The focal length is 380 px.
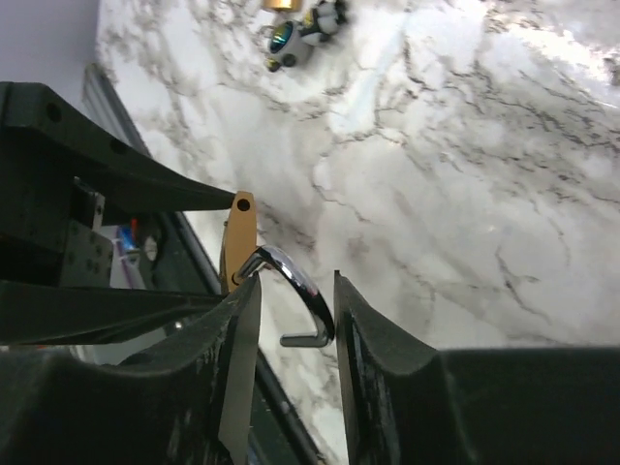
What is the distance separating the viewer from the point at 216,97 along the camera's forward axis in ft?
1.078

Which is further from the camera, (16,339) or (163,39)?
(163,39)

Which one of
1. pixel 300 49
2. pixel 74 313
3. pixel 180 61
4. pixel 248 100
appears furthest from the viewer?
pixel 180 61

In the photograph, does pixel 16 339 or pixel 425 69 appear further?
pixel 425 69

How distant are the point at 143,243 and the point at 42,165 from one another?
1.126 ft

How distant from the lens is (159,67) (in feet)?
1.344

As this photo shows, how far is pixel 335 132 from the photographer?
23.0cm

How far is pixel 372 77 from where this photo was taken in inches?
8.12

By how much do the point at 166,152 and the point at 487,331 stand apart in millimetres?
372

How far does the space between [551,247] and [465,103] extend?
2.85 inches

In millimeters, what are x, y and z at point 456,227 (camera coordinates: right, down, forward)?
(68, -4, 180)

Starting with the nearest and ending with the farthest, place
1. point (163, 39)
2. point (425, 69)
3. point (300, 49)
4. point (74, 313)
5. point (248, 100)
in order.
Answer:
point (74, 313) < point (425, 69) < point (300, 49) < point (248, 100) < point (163, 39)

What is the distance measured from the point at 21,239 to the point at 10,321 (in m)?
0.036

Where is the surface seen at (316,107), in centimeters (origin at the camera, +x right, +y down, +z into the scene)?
(0.2, -8.1, 24.0)

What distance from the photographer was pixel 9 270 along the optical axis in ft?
0.492

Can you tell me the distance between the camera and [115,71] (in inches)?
20.44

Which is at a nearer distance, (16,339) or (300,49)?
(16,339)

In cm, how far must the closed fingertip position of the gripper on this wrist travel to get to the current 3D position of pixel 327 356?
12.5

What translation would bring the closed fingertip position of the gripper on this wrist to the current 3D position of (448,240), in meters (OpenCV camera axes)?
(0.072, -0.017, 0.035)

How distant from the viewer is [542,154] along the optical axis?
15.0 centimetres

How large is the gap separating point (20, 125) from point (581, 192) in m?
0.215

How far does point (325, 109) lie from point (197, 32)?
0.190 metres

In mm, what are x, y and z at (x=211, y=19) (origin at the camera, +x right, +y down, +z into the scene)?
(-86, -184, 322)

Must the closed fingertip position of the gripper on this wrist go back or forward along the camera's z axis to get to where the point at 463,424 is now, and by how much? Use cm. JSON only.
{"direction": "back", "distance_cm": 10.1}

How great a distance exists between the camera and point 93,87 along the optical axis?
612 mm

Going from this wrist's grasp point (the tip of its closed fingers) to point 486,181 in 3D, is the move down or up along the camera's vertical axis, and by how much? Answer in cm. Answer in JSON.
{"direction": "up", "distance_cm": 4.3}

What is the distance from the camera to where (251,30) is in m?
0.282
